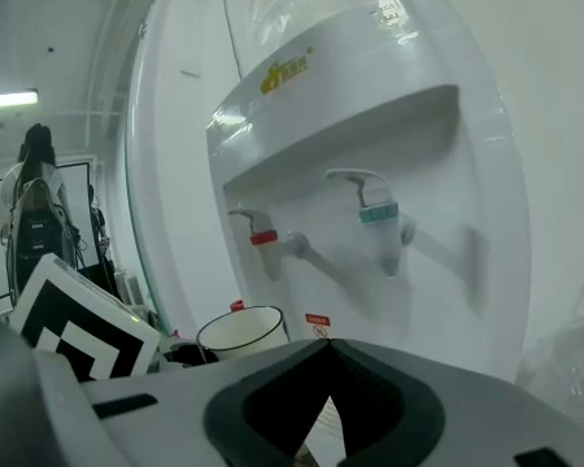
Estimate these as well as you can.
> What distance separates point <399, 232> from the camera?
About 10.6 cm
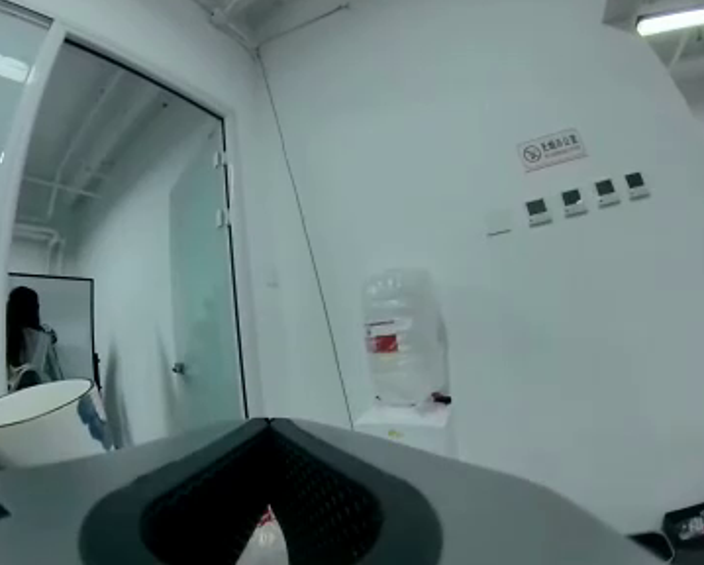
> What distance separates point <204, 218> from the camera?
About 146.0 cm
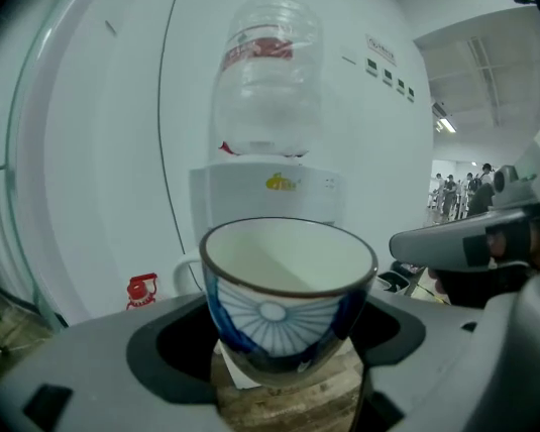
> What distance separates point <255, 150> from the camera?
About 31.1 cm
